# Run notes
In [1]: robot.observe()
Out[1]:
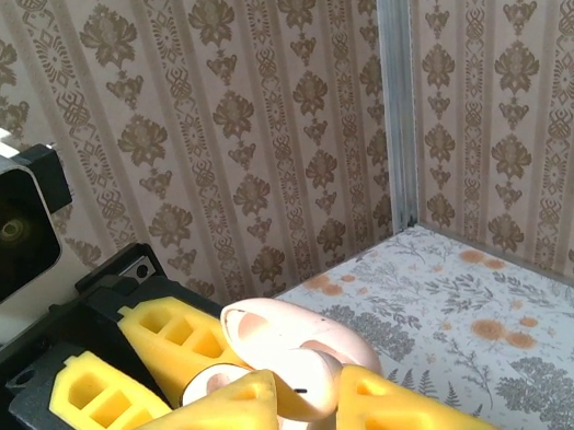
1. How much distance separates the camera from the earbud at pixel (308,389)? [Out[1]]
8 cm
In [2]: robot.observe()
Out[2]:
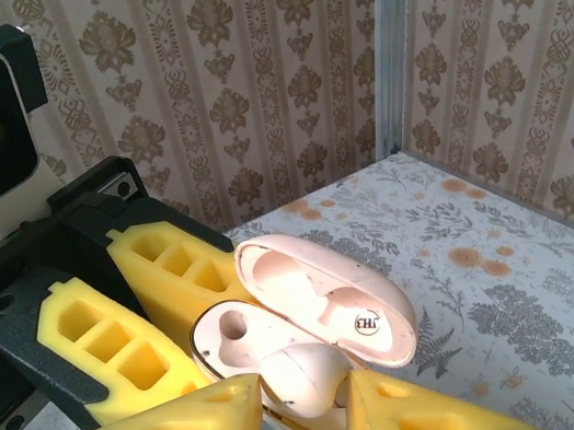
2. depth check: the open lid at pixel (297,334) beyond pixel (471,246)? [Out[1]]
No
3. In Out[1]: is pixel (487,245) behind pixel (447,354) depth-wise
Yes
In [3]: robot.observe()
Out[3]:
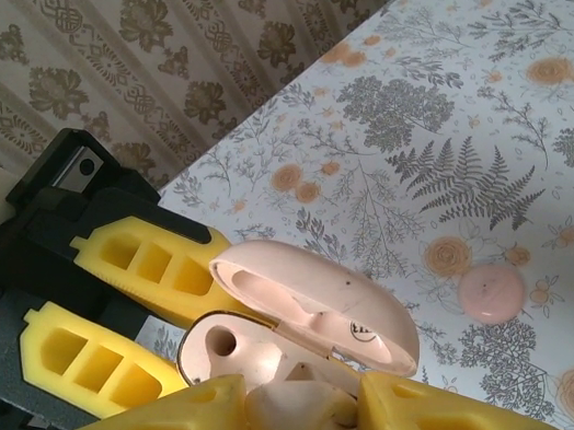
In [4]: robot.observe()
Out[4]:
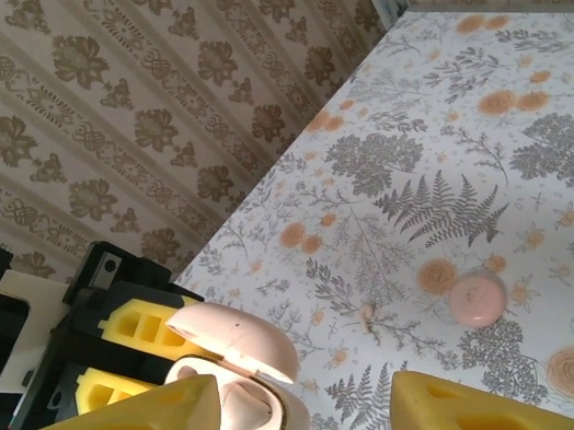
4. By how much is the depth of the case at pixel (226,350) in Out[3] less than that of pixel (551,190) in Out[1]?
52 cm
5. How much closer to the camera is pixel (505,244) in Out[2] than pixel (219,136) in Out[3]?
13 cm
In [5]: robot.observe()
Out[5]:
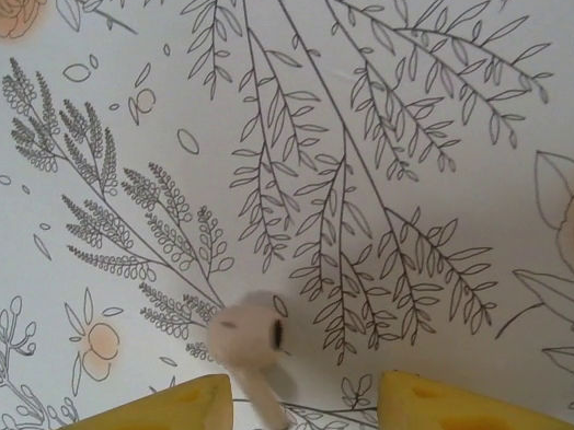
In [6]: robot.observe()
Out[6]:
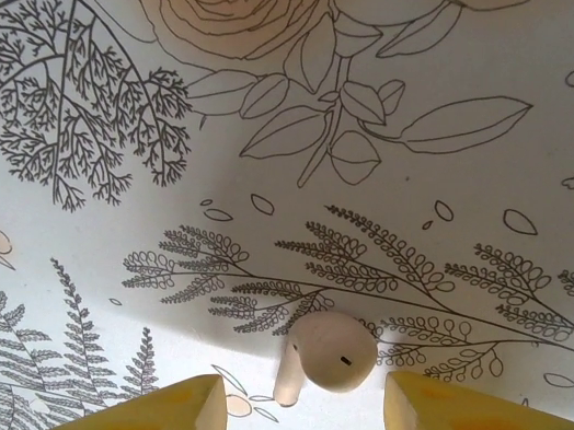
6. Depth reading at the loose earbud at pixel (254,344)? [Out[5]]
10 cm
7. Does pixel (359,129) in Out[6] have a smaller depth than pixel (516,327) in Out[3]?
Yes
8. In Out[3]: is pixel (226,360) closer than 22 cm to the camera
Yes
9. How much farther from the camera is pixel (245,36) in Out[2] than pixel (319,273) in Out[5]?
54 cm
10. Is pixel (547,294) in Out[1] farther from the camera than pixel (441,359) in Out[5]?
Yes
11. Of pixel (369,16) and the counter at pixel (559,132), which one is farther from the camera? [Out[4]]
Pixel (369,16)
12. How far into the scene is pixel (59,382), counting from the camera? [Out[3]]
11 cm
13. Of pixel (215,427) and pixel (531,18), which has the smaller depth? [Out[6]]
Pixel (531,18)
